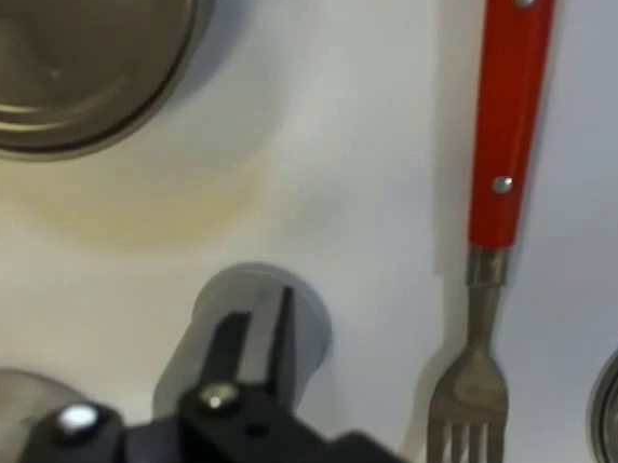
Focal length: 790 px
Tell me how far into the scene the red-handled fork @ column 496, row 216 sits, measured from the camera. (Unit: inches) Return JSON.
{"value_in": 9.1}
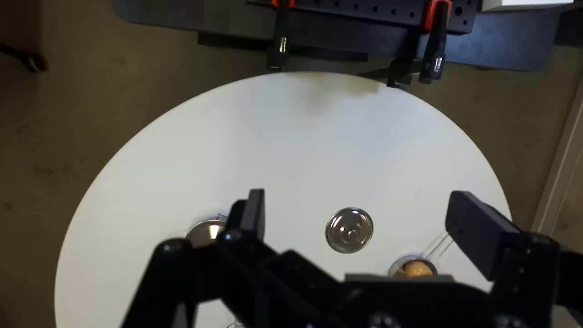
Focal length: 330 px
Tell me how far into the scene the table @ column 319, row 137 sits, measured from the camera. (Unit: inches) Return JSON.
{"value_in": 23.5}
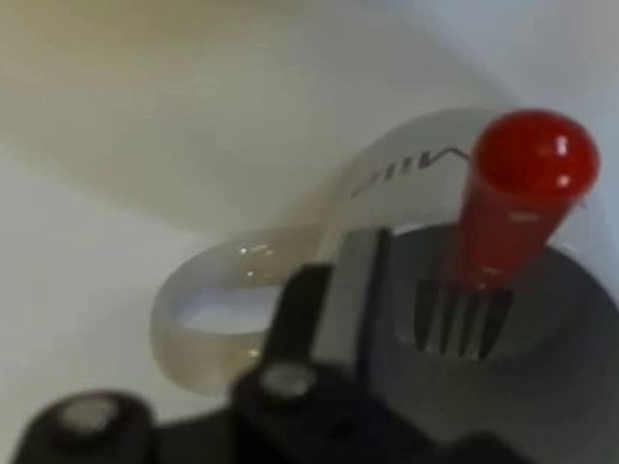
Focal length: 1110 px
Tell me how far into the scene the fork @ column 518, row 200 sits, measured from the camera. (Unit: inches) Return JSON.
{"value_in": 5.9}
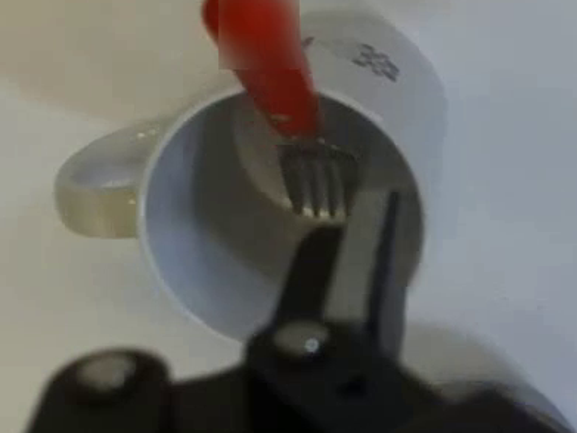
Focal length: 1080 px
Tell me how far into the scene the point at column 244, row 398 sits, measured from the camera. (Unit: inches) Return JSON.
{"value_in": 4.7}
